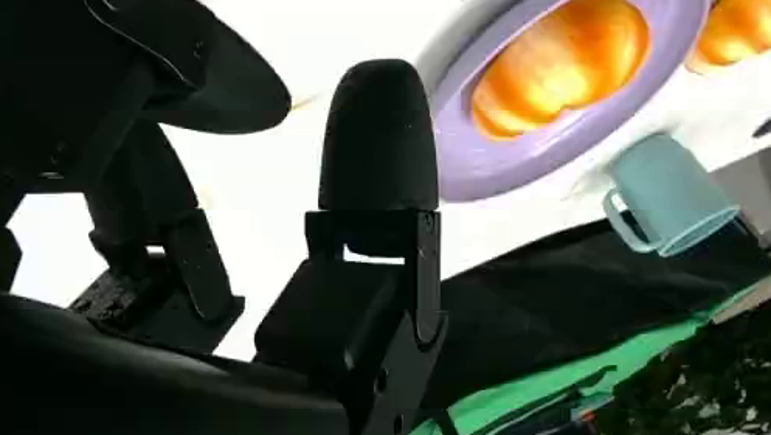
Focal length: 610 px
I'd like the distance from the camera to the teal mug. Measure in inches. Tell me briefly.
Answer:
Close to 20.7 inches.
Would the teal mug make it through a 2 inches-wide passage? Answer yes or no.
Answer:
No
